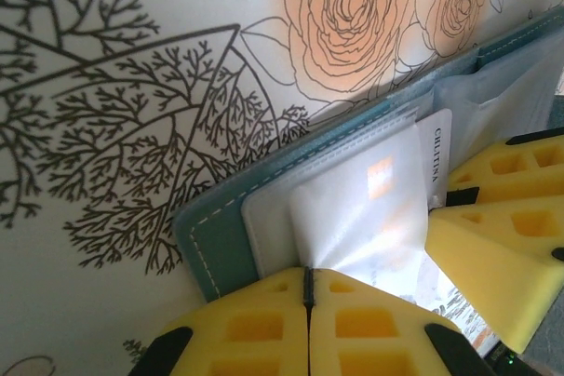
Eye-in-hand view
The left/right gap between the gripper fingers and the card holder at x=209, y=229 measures 20 mm left.
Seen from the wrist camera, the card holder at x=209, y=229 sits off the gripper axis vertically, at 27 mm up.
